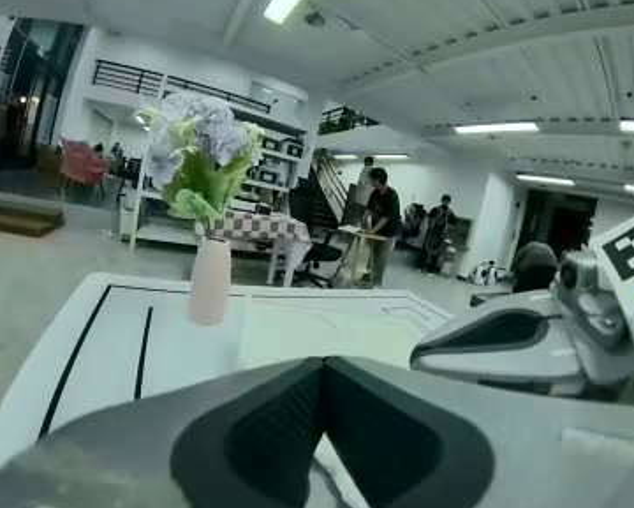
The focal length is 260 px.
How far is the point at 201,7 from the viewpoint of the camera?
2.040 m

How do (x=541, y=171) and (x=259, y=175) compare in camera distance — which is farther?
(x=541, y=171)

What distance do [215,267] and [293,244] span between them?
1.825m

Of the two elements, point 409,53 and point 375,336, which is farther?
point 409,53

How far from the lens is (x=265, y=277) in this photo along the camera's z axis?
2907 mm

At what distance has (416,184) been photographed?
514.6 cm

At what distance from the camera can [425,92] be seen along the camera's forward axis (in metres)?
3.085

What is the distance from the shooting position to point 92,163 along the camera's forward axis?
310.3 cm

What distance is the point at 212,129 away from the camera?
230 millimetres

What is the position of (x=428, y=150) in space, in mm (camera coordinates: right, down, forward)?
(2291, -2054, 4894)

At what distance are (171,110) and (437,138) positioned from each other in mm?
4942

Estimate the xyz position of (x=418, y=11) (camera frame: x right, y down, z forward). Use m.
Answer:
(0.902, -2.073, 1.661)

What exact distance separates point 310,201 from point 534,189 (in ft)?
16.568

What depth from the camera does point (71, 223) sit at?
8.362ft

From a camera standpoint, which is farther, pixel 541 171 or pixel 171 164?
pixel 541 171

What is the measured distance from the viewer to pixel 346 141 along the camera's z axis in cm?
490.7

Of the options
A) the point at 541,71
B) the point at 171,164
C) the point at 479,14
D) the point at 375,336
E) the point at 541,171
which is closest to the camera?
the point at 171,164

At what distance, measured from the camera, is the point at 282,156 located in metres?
3.113

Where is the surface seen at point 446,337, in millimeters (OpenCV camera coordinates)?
(96, 64, 187)

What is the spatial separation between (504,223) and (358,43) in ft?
14.659

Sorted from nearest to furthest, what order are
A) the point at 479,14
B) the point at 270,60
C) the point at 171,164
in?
the point at 171,164
the point at 479,14
the point at 270,60

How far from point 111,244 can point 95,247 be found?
0.230 m

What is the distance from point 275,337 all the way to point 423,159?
18.323 feet
